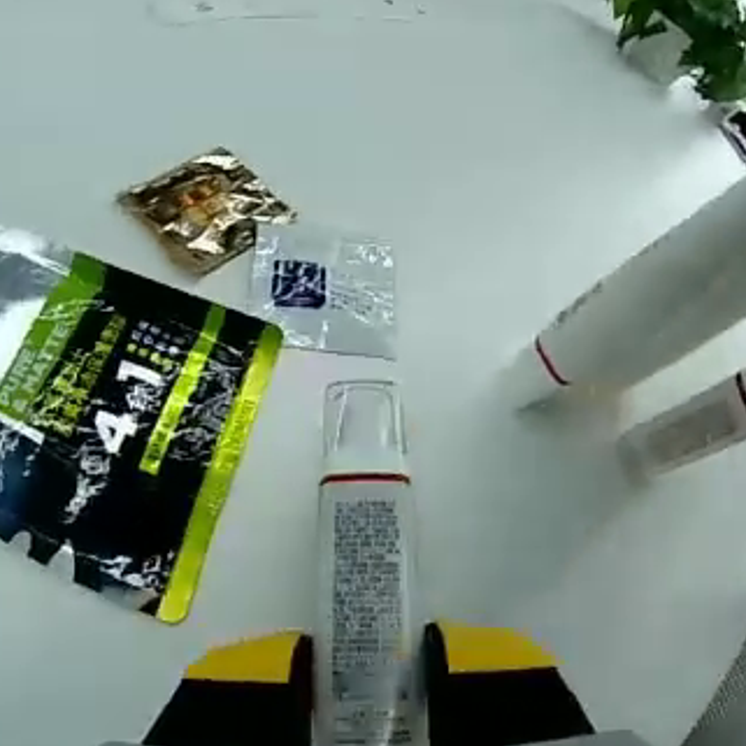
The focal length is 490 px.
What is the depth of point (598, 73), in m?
0.513
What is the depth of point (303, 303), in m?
0.205
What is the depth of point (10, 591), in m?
0.125
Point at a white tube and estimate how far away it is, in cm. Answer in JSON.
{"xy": [373, 649], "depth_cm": 10.5}
